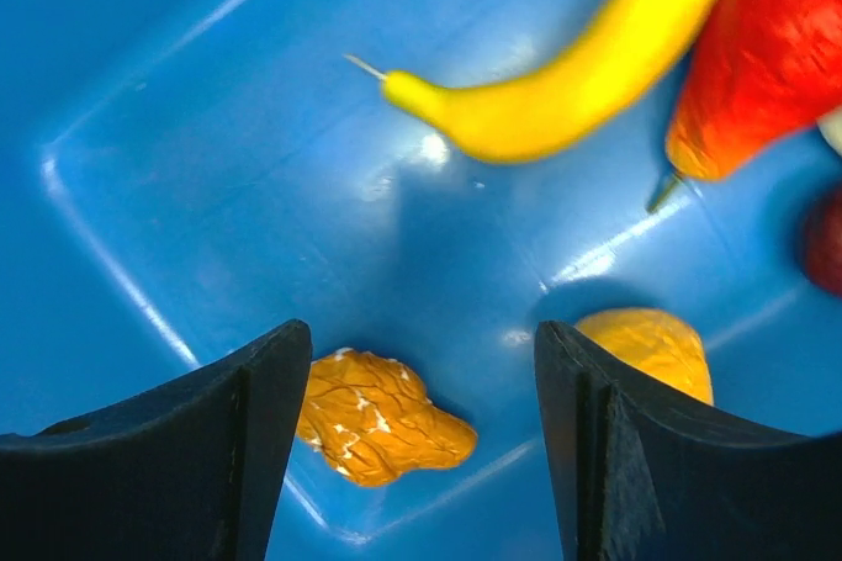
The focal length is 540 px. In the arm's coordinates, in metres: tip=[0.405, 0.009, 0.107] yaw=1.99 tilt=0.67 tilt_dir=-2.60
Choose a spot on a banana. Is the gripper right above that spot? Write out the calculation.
Banana: pixel (513, 120)
Going straight down, the gripper lands at: (446, 266)
Offset right in the picture ~ 0.027 m
Offset up in the picture ~ 0.060 m
Picture right, in the arm's axes = (cos(yaw), sin(yaw)) = (cos(1.99), sin(1.99)) = (-0.407, 0.913)
Picture up, in the arm's axes = (-sin(yaw), cos(yaw)) = (-0.913, -0.407)
Move = offset right * picture right + offset up * picture up = 0.027 * (-0.407, 0.913) + 0.060 * (-0.913, -0.407) = (-0.066, 0.000) m
Target = tip + move = (0.405, 0.009) + (-0.066, 0.000) = (0.339, 0.009) m
Distance to move = sqrt((-0.066)**2 + 0.000**2) = 0.066 m
Lined up (within 0.02 m)? 0.066 >= 0.02, so no
